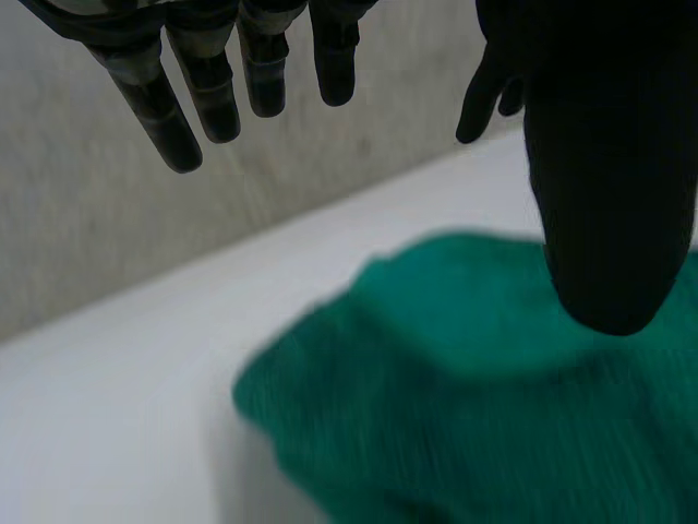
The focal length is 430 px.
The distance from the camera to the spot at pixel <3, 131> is 511 mm.
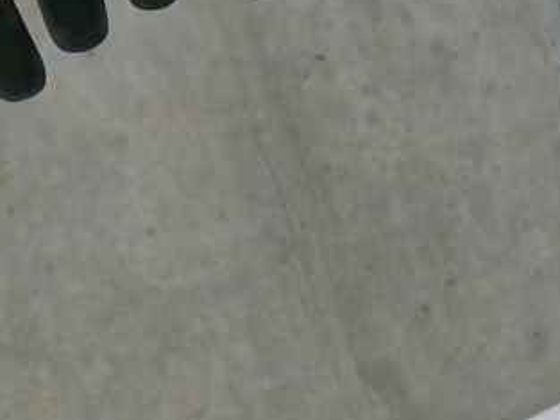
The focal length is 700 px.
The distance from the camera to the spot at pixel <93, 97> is 647 mm.
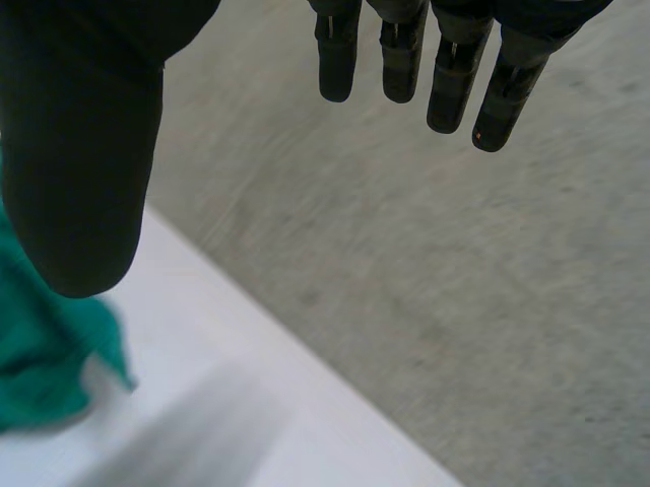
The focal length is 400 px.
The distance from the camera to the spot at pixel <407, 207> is 621 mm.
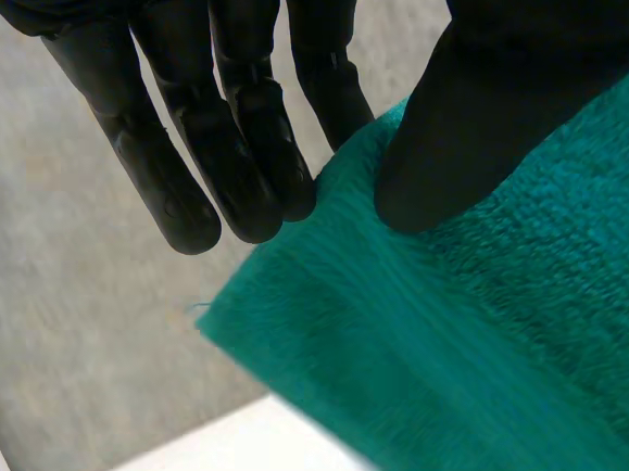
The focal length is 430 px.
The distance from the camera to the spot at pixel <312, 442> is 452 mm.
